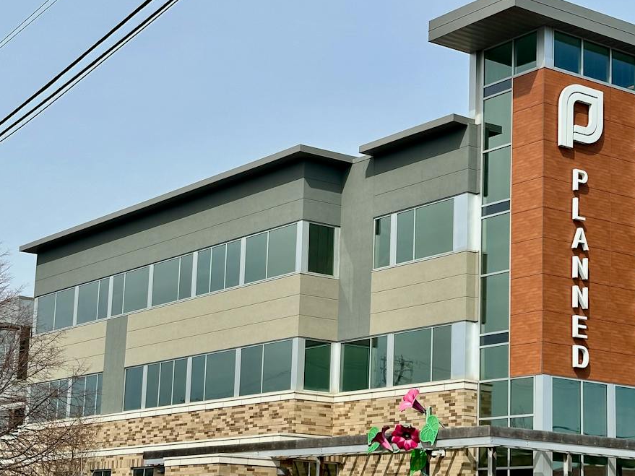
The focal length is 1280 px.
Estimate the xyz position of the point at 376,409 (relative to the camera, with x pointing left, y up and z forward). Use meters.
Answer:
(-2.16, -6.29, 46.40)

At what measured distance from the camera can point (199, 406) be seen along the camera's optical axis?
52.4m

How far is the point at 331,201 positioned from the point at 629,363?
13.2 metres

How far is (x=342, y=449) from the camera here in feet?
145

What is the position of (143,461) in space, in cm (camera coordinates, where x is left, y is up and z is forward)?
(730, -936, 5342)

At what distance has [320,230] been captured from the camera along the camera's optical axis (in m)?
49.4

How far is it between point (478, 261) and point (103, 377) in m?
22.3

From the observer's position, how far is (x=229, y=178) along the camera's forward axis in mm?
52417

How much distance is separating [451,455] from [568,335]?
18.7 ft

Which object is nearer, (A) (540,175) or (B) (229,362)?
(A) (540,175)

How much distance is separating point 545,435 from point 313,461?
10.3m

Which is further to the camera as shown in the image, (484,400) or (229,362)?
(229,362)

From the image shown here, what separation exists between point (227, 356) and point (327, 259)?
6003 mm

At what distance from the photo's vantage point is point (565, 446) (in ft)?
132

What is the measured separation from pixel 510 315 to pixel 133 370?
68.3ft

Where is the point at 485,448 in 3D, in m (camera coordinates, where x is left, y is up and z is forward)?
(-5.45, -6.86, 41.10)

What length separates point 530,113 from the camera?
143 feet

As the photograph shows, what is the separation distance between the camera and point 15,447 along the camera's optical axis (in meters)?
38.2

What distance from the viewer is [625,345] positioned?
44.1 metres

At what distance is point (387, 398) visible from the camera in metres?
46.0
